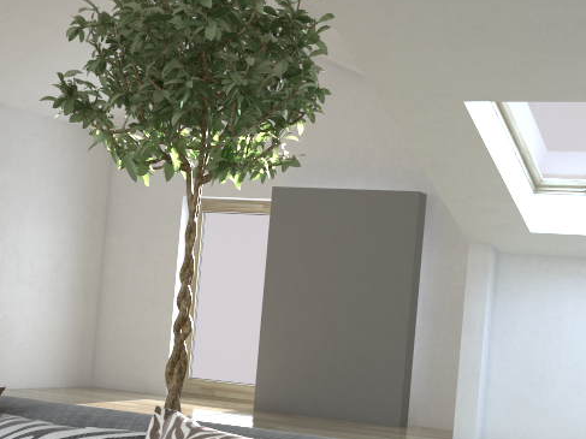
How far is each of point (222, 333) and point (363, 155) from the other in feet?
8.25

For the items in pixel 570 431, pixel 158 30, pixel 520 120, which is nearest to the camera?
pixel 158 30

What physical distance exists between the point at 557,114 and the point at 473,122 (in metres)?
0.75

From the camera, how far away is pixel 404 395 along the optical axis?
10004 mm

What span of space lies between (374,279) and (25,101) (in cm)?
383

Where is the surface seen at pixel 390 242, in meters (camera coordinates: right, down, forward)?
(0.93, 0.22, 10.21)

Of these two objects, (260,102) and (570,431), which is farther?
(570,431)

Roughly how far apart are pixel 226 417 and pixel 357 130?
126 inches

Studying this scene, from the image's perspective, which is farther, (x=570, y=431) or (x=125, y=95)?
(x=570, y=431)

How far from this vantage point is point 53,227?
11588 millimetres

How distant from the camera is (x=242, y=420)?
9.53 metres

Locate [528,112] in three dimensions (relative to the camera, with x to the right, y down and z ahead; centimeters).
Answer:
(172, -79, 774)

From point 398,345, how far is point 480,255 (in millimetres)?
1484

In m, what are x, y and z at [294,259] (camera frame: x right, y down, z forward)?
(0.02, 0.40, 10.70)

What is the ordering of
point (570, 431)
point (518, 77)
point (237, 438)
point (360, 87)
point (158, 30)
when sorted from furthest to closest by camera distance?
point (360, 87) → point (570, 431) → point (518, 77) → point (158, 30) → point (237, 438)

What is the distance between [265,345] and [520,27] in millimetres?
5320

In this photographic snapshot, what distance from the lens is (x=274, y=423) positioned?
9.41 m

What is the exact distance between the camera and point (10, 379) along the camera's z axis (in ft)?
36.4

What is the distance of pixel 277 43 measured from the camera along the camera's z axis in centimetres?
320

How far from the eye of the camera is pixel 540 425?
28.6ft

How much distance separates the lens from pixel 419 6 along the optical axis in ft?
21.0

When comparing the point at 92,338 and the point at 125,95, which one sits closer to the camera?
the point at 125,95

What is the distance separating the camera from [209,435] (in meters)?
2.20
